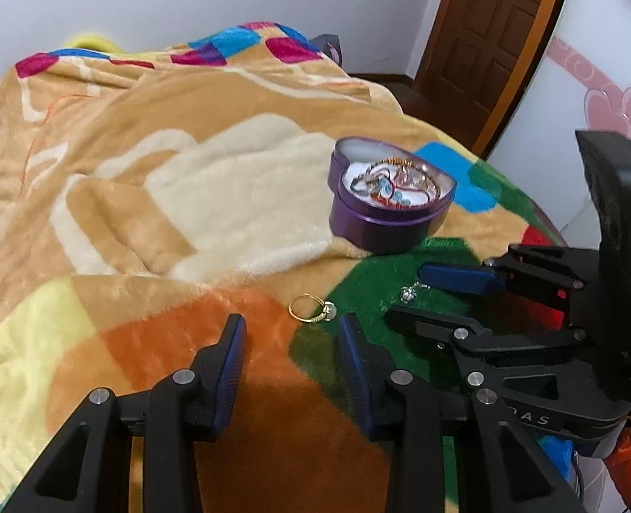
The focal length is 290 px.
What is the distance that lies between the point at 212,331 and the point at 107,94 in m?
0.454

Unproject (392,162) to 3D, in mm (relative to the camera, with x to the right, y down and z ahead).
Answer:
(64, -76, 225)

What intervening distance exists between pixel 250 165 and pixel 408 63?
225.5 cm

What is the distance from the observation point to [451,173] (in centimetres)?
27.0

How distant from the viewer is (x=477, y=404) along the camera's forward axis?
6.6 cm

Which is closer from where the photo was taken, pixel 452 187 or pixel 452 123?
pixel 452 187

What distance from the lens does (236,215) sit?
0.197 metres

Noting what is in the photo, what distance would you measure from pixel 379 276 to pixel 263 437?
12.0 cm

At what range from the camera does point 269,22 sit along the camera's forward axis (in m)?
0.564

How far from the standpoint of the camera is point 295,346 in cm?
14.3

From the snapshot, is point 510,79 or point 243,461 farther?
point 510,79

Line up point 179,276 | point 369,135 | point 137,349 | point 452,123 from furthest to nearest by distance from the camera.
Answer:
point 452,123
point 369,135
point 179,276
point 137,349

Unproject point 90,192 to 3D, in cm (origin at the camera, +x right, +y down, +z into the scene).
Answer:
(-17.0, -4.8, 17.0)

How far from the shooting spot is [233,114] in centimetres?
24.6

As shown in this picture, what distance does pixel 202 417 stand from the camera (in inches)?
2.61

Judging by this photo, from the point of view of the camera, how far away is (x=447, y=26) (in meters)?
1.365

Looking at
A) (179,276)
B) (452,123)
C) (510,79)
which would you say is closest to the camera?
(179,276)

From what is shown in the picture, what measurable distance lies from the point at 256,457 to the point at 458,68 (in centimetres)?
217.5

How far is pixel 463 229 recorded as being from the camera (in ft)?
0.718

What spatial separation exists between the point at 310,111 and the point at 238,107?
0.261 ft

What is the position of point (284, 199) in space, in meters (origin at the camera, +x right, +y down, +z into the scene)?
(-0.023, -0.042, 0.215)

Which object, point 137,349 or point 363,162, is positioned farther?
point 363,162

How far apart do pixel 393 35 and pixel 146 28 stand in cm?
153.9
